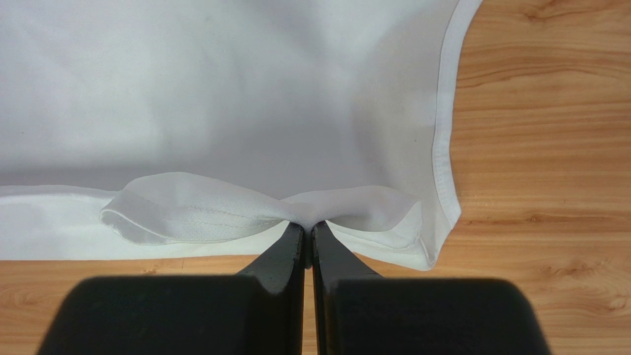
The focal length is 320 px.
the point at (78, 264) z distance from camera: 30.9 centimetres
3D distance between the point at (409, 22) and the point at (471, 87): 6.8 centimetres
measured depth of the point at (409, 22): 22.6 centimetres
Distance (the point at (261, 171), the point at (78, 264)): 21.1 centimetres
